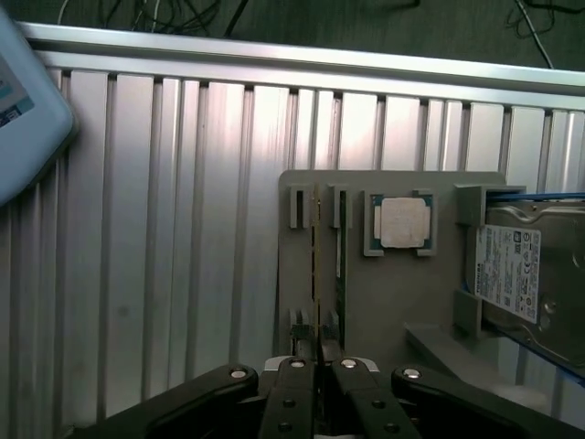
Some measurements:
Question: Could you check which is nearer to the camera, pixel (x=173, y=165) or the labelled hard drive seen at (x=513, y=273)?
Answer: labelled hard drive seen at (x=513, y=273)

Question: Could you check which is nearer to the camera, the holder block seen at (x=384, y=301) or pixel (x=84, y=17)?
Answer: holder block seen at (x=384, y=301)

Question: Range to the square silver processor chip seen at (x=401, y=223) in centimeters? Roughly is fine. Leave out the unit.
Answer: 31

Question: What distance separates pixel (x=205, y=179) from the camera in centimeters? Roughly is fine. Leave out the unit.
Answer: 32

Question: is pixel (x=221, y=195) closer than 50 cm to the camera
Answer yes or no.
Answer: yes

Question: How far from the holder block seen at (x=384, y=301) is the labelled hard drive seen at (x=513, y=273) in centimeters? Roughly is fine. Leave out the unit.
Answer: 11

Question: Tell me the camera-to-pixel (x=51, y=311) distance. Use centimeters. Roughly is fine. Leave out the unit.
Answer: 32

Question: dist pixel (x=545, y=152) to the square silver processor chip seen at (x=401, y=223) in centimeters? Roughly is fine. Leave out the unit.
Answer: 16

